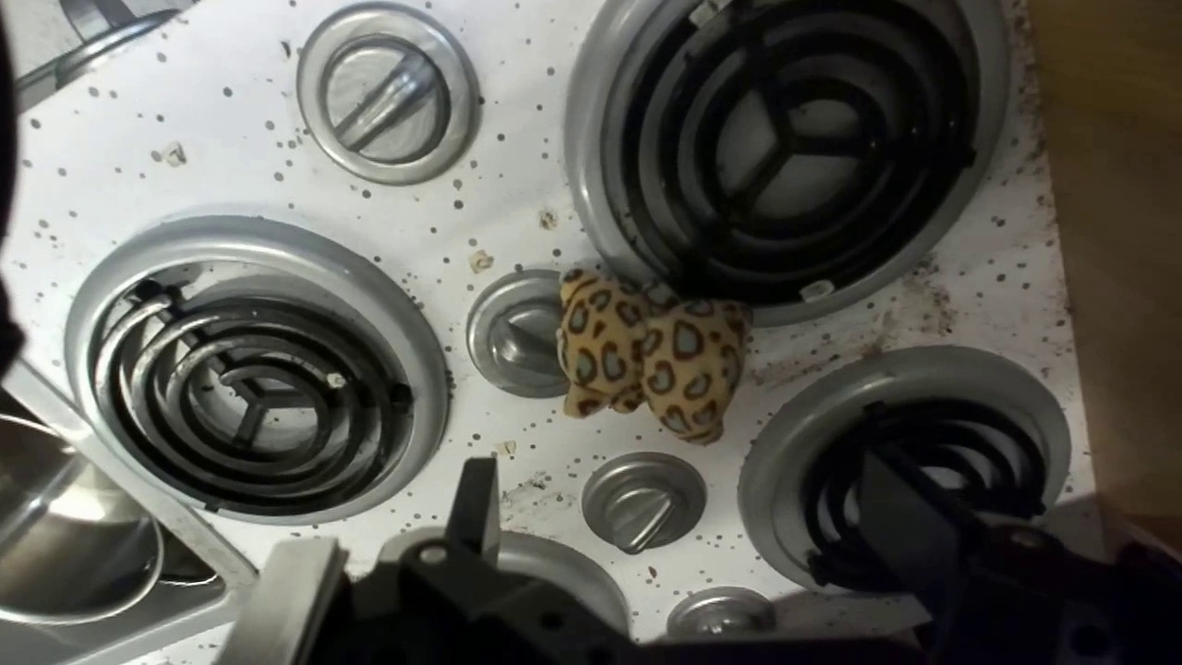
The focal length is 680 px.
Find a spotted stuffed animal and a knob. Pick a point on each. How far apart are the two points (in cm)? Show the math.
Spotted stuffed animal: at (625, 329), depth ≈ 20.7 cm
Knob: at (388, 95), depth ≈ 20.0 cm
Offset in the image plane ≈ 9.9 cm
Depth offset = 20.7 - 20.0 = 0.7 cm
Total distance = sqrt(offset in the image plane^2 + depth offset^2) = sqrt(9.9^2 + 0.7^2) = 9.9 cm
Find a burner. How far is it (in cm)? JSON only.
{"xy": [999, 467], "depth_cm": 24.5}
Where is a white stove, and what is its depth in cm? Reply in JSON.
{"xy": [174, 141], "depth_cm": 21.6}
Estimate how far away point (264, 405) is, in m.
0.251
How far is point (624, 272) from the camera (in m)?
0.227
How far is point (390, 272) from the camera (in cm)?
24.1
